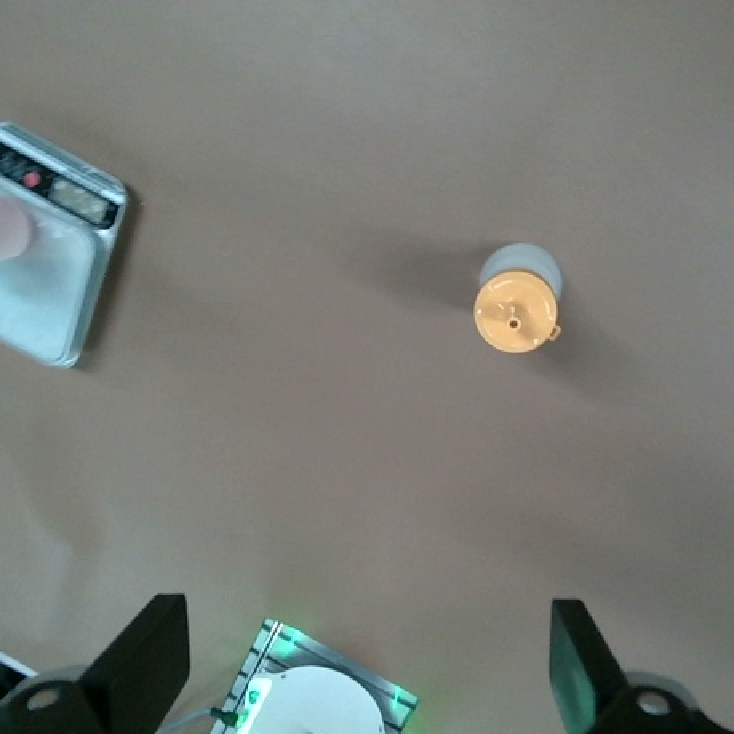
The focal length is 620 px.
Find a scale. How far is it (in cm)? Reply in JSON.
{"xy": [32, 303], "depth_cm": 60.0}
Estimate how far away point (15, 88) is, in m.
0.582
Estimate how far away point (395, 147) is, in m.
0.534
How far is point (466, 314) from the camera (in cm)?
56.2
